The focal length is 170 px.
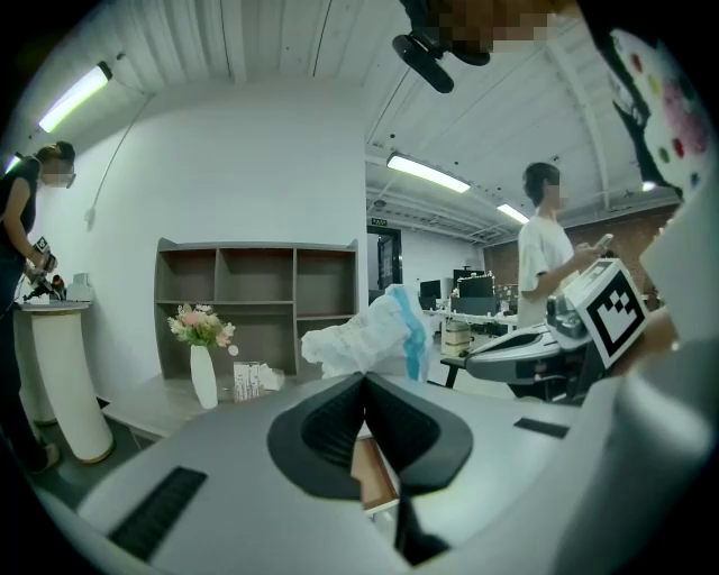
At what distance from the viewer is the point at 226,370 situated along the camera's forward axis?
24.07 inches

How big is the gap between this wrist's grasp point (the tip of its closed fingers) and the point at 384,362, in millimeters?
10

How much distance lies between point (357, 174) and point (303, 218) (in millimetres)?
412

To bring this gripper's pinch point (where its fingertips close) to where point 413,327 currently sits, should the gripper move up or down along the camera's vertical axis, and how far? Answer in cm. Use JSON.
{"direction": "up", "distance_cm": 2.4}

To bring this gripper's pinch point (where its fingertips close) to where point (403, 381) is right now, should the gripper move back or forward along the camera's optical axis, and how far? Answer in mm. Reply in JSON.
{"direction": "back", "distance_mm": 18}

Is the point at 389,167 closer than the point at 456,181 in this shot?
No

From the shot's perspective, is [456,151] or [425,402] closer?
[425,402]

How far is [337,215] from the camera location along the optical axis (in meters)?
0.80

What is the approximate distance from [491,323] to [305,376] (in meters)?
2.93

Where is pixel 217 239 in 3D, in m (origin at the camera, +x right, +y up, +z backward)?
(-0.653, 0.226, -0.628)

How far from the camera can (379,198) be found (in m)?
2.54

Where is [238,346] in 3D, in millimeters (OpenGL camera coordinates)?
(-537, -258, -639)

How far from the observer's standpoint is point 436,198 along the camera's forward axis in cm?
278.3

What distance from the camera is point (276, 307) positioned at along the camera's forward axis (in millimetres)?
700

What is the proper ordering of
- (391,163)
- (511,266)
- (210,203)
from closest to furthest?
(210,203), (391,163), (511,266)

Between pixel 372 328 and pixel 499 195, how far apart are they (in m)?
3.90

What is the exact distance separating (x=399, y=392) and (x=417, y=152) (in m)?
2.59

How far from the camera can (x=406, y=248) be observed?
3.77 meters

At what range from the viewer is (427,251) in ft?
12.90

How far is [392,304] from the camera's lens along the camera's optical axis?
0.429 ft

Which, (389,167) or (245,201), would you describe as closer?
(245,201)

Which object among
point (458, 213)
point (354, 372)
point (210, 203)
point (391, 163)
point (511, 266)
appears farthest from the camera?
point (511, 266)

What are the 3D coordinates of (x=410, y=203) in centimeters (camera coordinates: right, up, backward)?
(94.3, 156.3, -284.4)

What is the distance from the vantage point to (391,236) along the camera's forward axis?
151.47 inches

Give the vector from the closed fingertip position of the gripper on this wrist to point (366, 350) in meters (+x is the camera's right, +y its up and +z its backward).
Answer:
(-0.003, 0.011, 0.000)

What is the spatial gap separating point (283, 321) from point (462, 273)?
416.4cm

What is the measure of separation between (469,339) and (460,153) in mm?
2938
